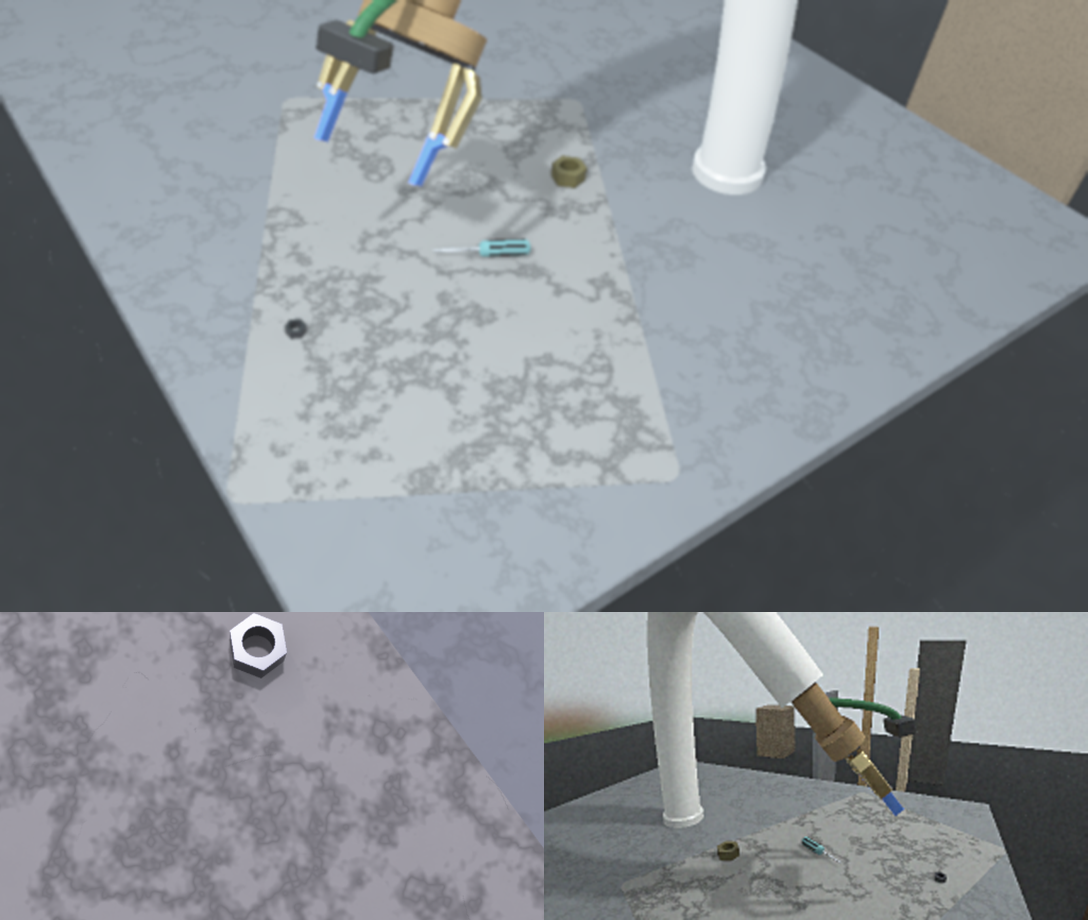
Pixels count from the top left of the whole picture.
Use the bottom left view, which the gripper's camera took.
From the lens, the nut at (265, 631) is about twenty-seven centimetres away.
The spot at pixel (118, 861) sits twenty-six centimetres from the camera.
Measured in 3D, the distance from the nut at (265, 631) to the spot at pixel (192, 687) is three centimetres.
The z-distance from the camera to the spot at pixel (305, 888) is twenty-six centimetres.
